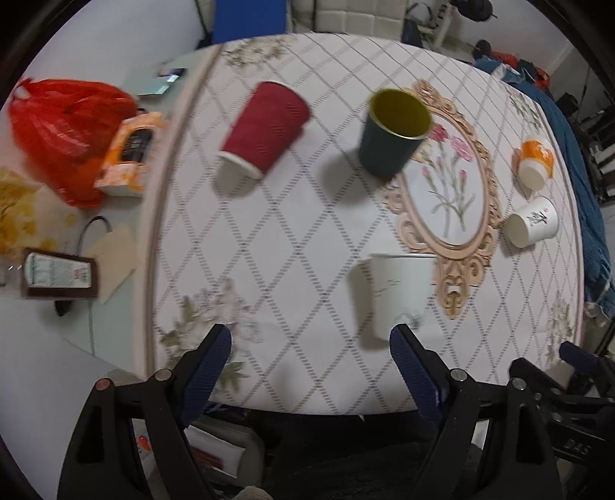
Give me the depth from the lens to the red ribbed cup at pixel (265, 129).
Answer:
23.4 centimetres
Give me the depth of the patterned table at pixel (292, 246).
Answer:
28.2 centimetres
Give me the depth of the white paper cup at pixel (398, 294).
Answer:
21.5 centimetres
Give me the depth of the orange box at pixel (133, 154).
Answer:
25.3 centimetres
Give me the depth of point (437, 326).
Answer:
26.4 centimetres
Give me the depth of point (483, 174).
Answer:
28.5 centimetres
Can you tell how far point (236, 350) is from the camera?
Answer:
26.9 centimetres
